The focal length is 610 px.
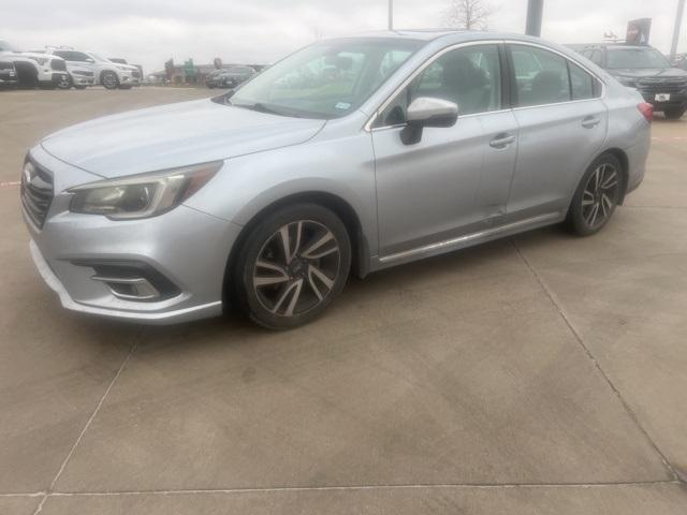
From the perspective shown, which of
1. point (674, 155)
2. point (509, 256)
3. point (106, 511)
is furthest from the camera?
point (674, 155)

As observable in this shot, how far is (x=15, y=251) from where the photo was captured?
4613 millimetres

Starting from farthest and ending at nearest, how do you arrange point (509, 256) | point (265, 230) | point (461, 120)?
point (509, 256) > point (461, 120) > point (265, 230)

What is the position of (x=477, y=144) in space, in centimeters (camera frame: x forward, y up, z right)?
(389, 72, 85)

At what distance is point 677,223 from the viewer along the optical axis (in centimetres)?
555

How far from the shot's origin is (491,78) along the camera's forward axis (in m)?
4.10

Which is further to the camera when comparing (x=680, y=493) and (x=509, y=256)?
(x=509, y=256)

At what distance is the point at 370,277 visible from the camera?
4234 millimetres

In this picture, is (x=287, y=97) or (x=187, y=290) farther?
(x=287, y=97)

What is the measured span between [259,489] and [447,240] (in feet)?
7.22

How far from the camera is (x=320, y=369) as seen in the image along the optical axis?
121 inches

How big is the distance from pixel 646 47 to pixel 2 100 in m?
16.1

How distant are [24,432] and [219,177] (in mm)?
1401

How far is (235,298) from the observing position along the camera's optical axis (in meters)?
3.26

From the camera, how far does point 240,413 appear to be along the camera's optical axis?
2.72 m

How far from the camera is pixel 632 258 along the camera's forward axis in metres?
4.66

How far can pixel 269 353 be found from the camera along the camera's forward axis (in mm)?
3215

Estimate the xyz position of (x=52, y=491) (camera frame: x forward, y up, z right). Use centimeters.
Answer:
(227, -87, -108)

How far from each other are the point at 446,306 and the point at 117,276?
193cm

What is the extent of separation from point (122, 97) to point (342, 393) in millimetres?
18770

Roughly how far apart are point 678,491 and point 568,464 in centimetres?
39

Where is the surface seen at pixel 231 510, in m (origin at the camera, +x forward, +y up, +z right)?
(2.19, -0.90, -0.40)
